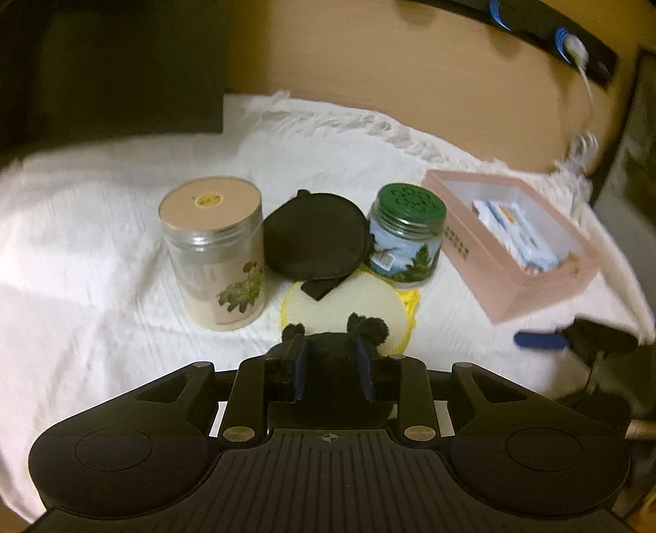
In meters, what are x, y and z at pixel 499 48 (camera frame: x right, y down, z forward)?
(0.264, -0.342, 0.321)

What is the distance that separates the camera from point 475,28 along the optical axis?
308mm

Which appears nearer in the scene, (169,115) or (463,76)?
(169,115)

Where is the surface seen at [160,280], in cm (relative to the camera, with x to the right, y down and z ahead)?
(-16.1, 0.9, 26.4)

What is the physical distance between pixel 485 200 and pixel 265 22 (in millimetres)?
426

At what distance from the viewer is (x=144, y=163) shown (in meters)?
0.374

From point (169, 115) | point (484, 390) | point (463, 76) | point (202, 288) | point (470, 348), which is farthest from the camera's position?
point (463, 76)

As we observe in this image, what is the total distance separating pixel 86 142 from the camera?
331mm

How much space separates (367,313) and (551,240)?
329 mm

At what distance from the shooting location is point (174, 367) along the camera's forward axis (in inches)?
8.36

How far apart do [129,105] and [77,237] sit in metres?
0.192

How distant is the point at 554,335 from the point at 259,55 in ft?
1.718

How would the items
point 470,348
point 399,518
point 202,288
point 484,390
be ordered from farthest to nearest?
point 470,348
point 202,288
point 484,390
point 399,518

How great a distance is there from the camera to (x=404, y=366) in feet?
0.304

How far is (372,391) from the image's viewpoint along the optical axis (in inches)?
3.81

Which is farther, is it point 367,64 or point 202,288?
point 367,64

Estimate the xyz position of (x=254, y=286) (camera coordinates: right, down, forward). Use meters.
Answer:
(-0.055, 0.012, 0.229)

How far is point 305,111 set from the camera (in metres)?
0.389

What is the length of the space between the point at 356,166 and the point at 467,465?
0.398 metres

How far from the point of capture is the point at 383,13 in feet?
1.045

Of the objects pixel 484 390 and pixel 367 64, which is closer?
pixel 484 390

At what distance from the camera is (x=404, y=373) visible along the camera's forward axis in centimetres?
8.8

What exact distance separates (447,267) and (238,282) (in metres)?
0.232
